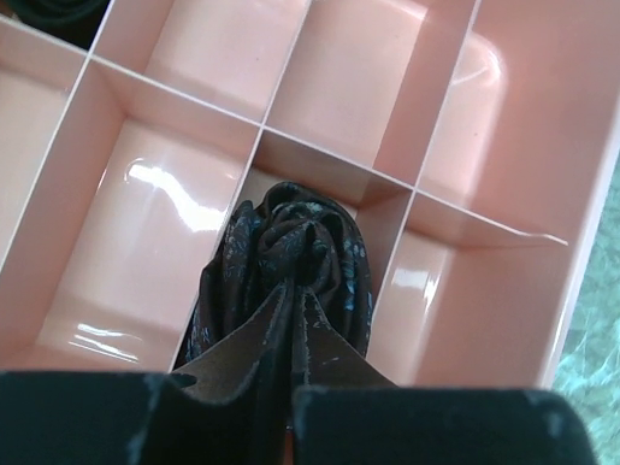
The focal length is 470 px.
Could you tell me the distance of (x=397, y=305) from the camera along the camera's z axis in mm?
240

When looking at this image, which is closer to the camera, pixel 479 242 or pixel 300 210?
pixel 300 210

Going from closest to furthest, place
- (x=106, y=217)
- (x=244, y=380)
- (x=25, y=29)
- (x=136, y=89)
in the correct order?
(x=244, y=380)
(x=25, y=29)
(x=136, y=89)
(x=106, y=217)

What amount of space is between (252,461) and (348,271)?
0.118m

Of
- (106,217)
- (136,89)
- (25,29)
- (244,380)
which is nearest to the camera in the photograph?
(244,380)

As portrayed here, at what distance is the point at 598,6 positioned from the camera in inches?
7.44

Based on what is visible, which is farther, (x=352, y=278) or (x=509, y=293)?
(x=509, y=293)

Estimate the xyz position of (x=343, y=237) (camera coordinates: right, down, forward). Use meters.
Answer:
(0.013, 0.002, 0.180)

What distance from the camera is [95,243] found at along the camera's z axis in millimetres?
214

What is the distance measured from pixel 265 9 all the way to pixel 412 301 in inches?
6.49

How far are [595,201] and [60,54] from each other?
0.198 m

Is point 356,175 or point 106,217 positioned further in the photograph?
point 106,217

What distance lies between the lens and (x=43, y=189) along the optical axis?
16.1 cm

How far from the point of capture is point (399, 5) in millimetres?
249

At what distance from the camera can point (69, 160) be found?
0.566 ft

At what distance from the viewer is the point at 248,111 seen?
0.231 m

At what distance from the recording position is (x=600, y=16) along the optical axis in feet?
0.620

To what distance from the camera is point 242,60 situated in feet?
0.759

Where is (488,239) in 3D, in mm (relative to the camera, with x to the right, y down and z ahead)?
(78, 3, 204)

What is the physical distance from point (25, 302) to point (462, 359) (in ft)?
0.594

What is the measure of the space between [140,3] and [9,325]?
13.2 centimetres

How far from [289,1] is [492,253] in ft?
0.519

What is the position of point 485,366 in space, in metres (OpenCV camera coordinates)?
(0.071, 0.055, 0.189)
